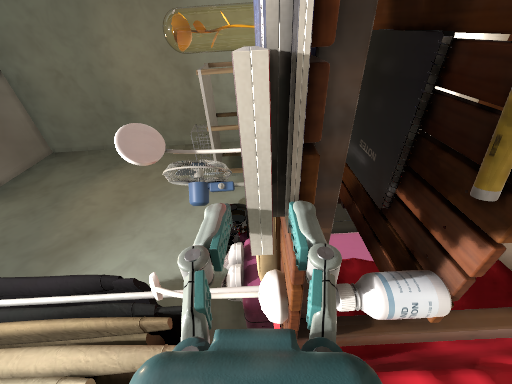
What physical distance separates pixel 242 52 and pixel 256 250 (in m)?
0.10

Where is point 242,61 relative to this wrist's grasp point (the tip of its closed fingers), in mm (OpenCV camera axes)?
(-7, -66, -34)

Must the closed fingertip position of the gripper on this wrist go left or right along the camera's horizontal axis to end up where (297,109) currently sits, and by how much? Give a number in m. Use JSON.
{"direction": "right", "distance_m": 0.018}

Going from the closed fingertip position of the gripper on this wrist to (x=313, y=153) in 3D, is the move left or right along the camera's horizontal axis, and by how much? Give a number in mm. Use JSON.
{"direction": "right", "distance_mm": 31}

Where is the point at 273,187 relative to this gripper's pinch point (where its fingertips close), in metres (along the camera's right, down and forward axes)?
(0.010, -0.021, 0.036)

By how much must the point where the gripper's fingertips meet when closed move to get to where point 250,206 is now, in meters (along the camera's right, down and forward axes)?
(-0.005, -0.010, 0.003)

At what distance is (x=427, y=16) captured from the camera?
9.23 inches

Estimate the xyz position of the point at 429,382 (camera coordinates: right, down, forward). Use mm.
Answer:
(212, 233, 277)

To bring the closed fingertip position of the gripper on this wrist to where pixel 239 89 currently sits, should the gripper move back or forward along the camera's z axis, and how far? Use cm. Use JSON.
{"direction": "back", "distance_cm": 2.9}

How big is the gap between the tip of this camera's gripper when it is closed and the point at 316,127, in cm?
6.0

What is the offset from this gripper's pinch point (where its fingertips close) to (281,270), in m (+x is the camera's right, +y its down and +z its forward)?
(0.033, 0.089, 0.190)

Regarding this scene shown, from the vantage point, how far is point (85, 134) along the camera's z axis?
7.637ft

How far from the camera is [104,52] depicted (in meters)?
1.92

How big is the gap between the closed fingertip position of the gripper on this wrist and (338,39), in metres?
0.11

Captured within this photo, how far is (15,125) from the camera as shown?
2.07 meters

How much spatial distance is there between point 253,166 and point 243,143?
0.49 inches

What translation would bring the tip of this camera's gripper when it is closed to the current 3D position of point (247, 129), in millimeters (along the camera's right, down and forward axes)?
(-6, -45, -20)

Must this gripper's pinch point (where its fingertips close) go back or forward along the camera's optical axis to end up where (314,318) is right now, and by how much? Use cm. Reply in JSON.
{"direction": "back", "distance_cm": 4.5}

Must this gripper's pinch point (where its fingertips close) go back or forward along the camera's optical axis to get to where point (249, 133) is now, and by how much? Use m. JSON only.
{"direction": "back", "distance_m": 0.019}
